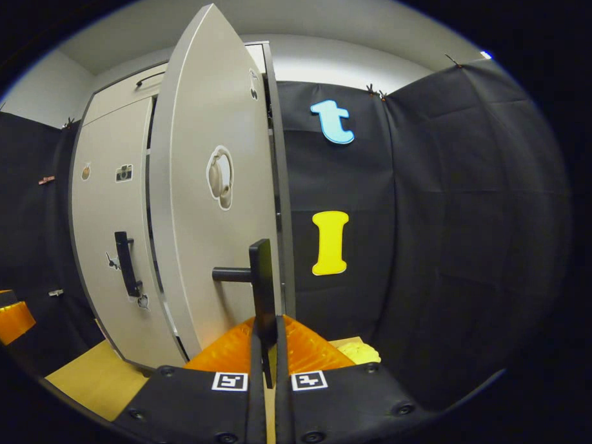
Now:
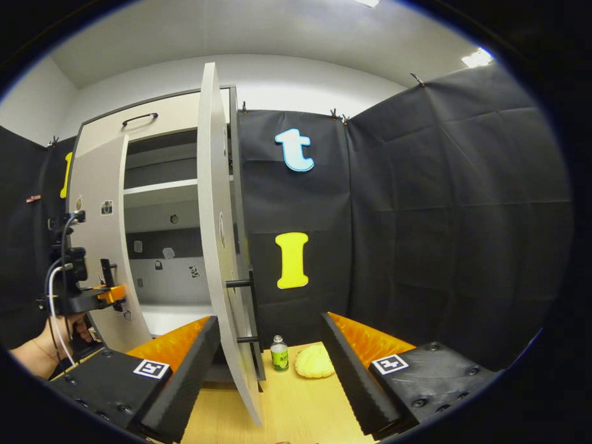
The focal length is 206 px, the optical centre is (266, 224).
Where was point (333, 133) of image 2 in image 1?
[372, 108]
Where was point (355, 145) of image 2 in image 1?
[396, 121]
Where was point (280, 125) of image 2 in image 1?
[315, 96]
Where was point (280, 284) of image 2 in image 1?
[316, 270]
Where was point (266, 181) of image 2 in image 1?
[303, 152]
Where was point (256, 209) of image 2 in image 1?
[294, 183]
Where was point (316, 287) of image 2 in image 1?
[355, 274]
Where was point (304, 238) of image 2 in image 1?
[344, 218]
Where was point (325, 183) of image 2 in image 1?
[367, 159]
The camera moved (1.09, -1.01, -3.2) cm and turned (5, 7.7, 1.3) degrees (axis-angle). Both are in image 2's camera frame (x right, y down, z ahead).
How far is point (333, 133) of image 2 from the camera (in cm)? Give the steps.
Match in image 1: (372, 108)
Lens distortion: too large to triangulate
Estimated depth ≈ 32.4 cm
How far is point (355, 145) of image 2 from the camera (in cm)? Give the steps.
Match in image 1: (396, 121)
Lens distortion: too large to triangulate
Estimated depth ≈ 31.0 cm
